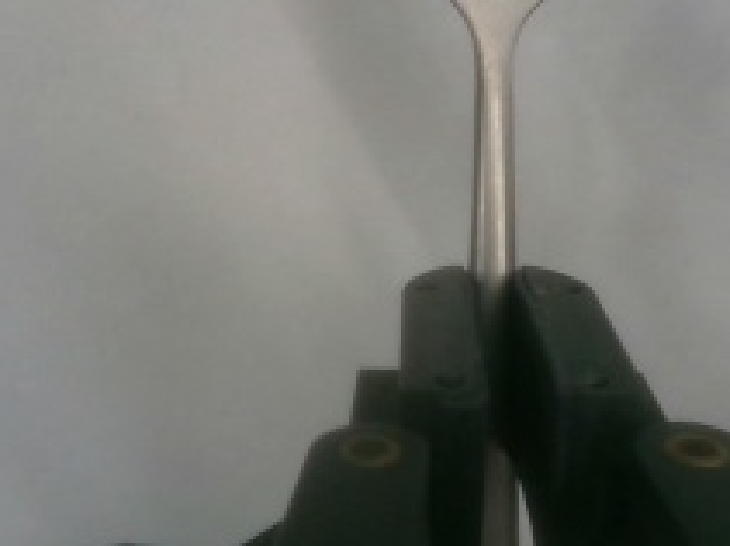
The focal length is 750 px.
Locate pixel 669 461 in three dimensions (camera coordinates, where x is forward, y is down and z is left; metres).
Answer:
(0.064, 0.017, -0.027)

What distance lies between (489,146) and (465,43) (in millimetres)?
76

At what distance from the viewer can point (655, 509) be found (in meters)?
0.06

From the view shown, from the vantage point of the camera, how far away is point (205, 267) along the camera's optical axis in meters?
0.16

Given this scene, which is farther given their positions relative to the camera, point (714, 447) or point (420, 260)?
point (420, 260)

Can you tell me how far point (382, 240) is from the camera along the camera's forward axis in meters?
0.15

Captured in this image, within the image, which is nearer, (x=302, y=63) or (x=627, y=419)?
(x=627, y=419)

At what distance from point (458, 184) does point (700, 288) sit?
0.05 metres

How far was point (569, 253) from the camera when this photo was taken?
0.15m

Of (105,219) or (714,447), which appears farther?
(105,219)

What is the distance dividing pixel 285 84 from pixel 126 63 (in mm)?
33

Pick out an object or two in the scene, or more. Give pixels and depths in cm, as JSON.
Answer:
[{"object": "metal fork", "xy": [489, 122], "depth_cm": 8.7}]

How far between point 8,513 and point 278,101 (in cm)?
9.9

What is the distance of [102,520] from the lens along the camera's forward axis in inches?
6.06

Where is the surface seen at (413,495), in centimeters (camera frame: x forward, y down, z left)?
(6.1, 1.8, -0.4)

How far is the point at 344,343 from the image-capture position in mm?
153

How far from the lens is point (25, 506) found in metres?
0.15

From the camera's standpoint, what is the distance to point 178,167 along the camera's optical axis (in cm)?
15.8
